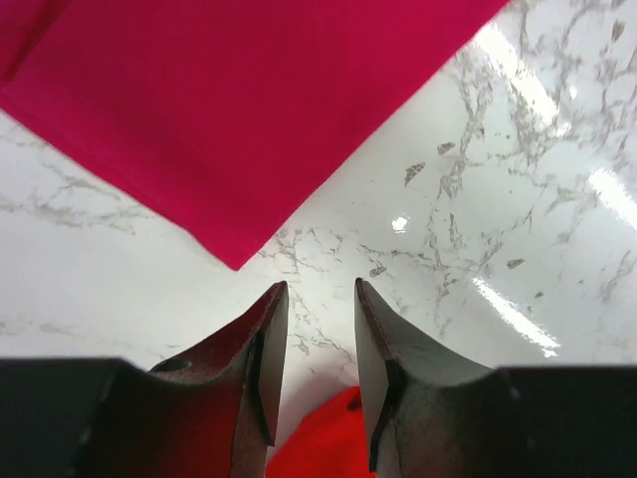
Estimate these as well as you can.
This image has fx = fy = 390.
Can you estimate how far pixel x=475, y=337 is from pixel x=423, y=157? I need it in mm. Taking depth into account, pixel x=423, y=157 and pixel x=475, y=337 are 135 mm apart.
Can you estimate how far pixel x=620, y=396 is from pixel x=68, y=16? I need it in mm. Taking depth into account, pixel x=68, y=16 and pixel x=620, y=396 are 209 mm apart.
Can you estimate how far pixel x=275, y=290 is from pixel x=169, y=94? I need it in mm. Taking depth into account, pixel x=169, y=94 and pixel x=275, y=290 are 108 mm apart.
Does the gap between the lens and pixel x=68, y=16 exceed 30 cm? no
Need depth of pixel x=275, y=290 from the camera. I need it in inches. Pixel x=275, y=290 lies at roughly 5.2 in from the camera.
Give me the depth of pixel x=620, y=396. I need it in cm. In camera coordinates, pixel x=620, y=396 has a depth of 3.2 cm.
